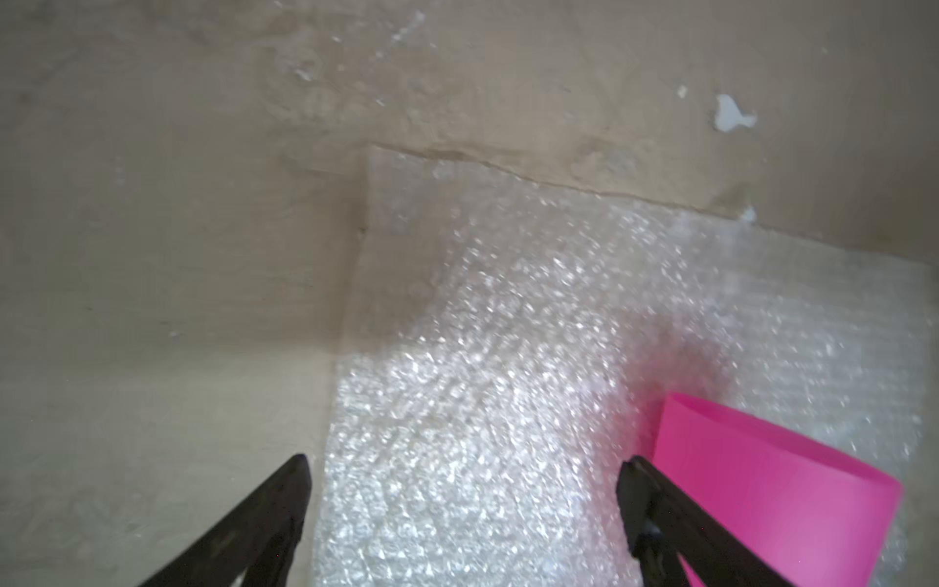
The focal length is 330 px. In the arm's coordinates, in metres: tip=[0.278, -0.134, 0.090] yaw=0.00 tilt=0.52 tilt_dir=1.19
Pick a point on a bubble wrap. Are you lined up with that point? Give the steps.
Bubble wrap: pixel (539, 304)
Going straight down, the gripper lands at: (437, 394)
Error right in the picture ≈ 0.057 m
Error up in the picture ≈ 0.044 m
Picture right, in the arm's axes = (cos(yaw), sin(yaw)) = (cos(0.00), sin(0.00)) = (1.000, 0.000)
Picture up, in the arm's axes = (-sin(yaw), cos(yaw)) = (0.000, 1.000)
Move = error right × picture right + error up × picture up = 0.057 × (1.000, 0.000) + 0.044 × (0.000, 1.000) = (0.057, 0.044) m
New position = tip + move = (0.278, -0.134) + (0.057, 0.044) = (0.335, -0.090) m
Length of the move = √(0.057² + 0.044²) = 0.072 m
Lined up (within 0.02 m)? 0.072 ≥ 0.02, so no
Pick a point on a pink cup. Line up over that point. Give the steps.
Pink cup: pixel (807, 504)
Going straight down, the gripper lands at: (437, 394)
Error right in the picture ≈ 0.131 m
Error up in the picture ≈ -0.026 m
Picture right, in the arm's axes = (cos(yaw), sin(yaw)) = (cos(0.00), sin(0.00)) = (1.000, 0.000)
Picture up, in the arm's axes = (-sin(yaw), cos(yaw)) = (0.000, 1.000)
Move = error right × picture right + error up × picture up = 0.131 × (1.000, 0.000) + (-0.026) × (0.000, 1.000) = (0.131, -0.026) m
New position = tip + move = (0.278, -0.134) + (0.131, -0.026) = (0.409, -0.160) m
Length of the move = √(0.131² + (-0.026)²) = 0.134 m
Lined up before the move (within 0.02 m)? 0.134 ≥ 0.02, so no
